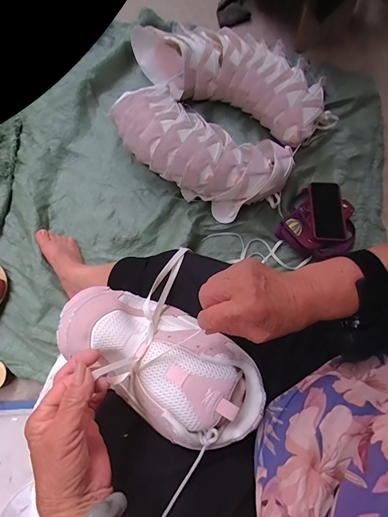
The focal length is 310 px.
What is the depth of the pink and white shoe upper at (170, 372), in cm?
36.2
